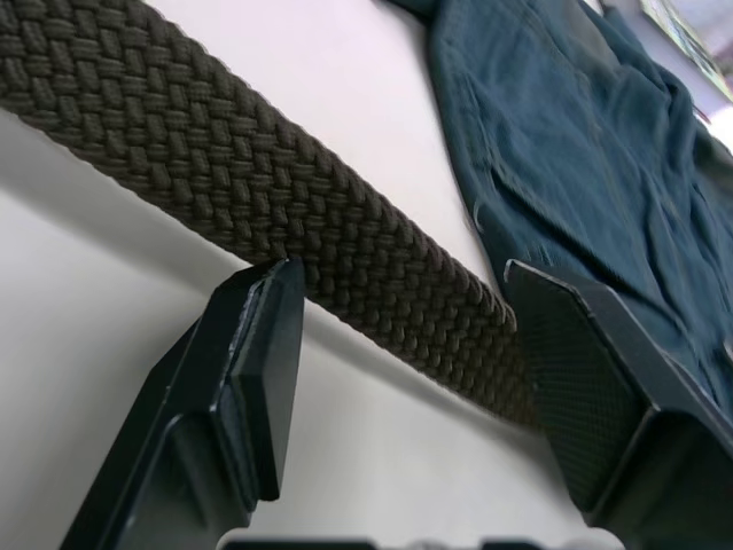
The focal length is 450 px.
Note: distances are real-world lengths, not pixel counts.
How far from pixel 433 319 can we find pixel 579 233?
16.2cm

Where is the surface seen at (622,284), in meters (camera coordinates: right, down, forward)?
(0.135, 0.005, 0.237)

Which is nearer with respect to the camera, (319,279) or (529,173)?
(319,279)

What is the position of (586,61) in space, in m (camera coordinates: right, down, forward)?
(0.160, -0.155, 0.324)

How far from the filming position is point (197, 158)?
0.266ft

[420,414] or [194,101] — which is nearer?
[194,101]

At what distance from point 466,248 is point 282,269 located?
0.396 ft

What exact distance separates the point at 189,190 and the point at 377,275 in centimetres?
4.2

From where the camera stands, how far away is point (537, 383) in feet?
0.276

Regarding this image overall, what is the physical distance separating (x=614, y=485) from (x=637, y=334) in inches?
0.84

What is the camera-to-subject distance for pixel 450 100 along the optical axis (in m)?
0.216

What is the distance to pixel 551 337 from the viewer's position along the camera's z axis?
0.078m

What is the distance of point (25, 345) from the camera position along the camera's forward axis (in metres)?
0.081

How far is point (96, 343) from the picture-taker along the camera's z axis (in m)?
0.088

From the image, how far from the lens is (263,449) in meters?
0.063

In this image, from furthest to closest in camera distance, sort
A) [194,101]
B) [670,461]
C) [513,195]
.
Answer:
[513,195] > [194,101] > [670,461]

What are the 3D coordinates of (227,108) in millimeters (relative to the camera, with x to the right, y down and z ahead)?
(-25, -29, 79)

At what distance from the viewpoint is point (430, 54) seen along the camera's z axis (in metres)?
0.228

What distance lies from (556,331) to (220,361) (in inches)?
2.11

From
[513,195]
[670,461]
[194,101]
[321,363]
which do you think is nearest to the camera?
[670,461]

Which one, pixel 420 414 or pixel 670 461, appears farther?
pixel 420 414

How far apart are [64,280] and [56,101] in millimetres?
35

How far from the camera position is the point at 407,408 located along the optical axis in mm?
131
